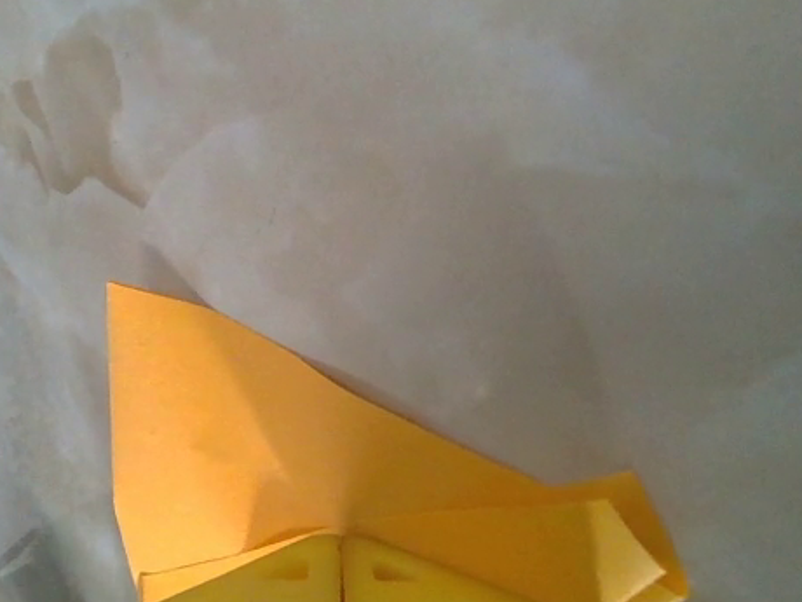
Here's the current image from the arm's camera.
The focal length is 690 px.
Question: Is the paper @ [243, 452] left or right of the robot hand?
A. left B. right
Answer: A.

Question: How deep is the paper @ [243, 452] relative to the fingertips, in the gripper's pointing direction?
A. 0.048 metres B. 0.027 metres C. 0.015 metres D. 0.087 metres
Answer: C.

